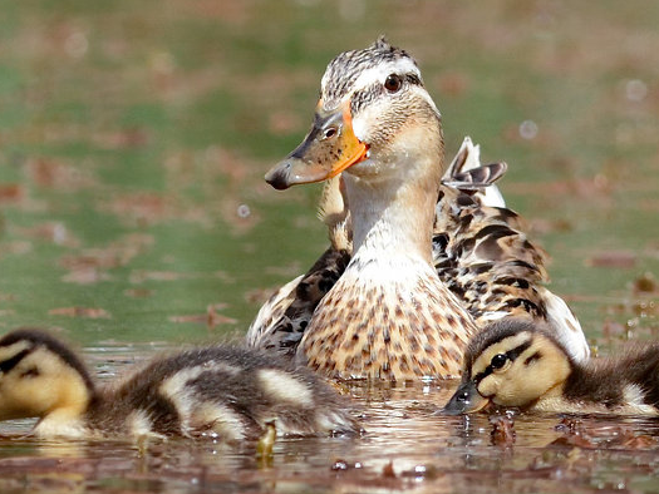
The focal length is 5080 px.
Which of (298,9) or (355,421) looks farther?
(298,9)

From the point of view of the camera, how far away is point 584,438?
56.6 feet

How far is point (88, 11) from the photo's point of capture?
45223 mm

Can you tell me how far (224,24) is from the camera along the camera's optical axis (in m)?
43.7

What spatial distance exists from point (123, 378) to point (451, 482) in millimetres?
2329

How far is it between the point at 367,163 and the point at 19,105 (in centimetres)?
1530

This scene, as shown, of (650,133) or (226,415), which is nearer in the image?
(226,415)

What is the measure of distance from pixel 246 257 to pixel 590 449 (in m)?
10.2

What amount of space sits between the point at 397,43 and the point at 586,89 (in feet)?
10.6

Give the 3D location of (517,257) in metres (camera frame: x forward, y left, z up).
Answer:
(22.41, -0.83, -0.05)

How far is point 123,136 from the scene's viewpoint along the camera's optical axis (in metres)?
33.7

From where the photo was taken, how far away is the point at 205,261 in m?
26.4

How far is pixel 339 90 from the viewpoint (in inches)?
826

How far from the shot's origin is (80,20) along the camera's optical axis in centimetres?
4422

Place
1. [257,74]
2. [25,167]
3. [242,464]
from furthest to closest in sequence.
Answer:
[257,74], [25,167], [242,464]

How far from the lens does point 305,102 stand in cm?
3701

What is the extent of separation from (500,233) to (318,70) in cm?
1691

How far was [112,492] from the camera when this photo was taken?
15214mm

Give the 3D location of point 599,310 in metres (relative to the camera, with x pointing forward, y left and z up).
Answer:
(24.19, -1.28, -0.30)

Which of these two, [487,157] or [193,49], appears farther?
[193,49]

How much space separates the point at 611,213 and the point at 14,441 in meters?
12.0

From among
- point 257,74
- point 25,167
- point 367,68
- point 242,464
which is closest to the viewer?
point 242,464

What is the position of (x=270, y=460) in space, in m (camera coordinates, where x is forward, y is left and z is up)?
(16.33, 0.19, -0.69)
